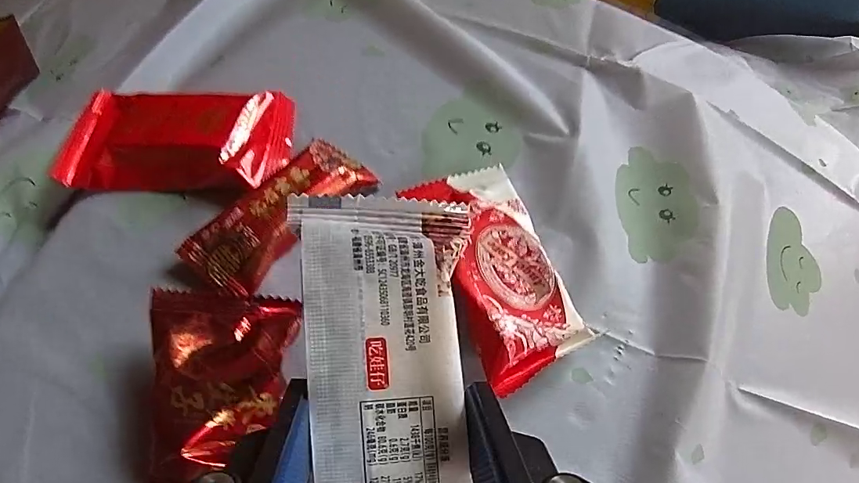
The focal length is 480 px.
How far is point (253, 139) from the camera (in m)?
0.196
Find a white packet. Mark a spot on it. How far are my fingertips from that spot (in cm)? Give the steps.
Where the fingertips would meet: pixel (391, 401), depth ≈ 12.9 cm
White packet: pixel (378, 339), depth ≈ 10.9 cm
Forward = object depth - fingertip depth = 10.9 - 12.9 = -2.0 cm
Right of the fingertips ≈ -0.3 cm
Down from the fingertips ≈ -2.0 cm
Straight-line distance = sqrt(forward^2 + right^2 + down^2) = sqrt((-2.0)^2 + (-0.3)^2 + (-2.0)^2) = 2.8 cm
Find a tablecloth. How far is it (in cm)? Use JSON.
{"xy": [625, 113], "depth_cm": 22.8}
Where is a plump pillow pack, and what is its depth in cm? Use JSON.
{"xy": [174, 138], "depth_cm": 19.1}
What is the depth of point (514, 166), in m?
0.210
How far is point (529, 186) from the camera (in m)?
0.204
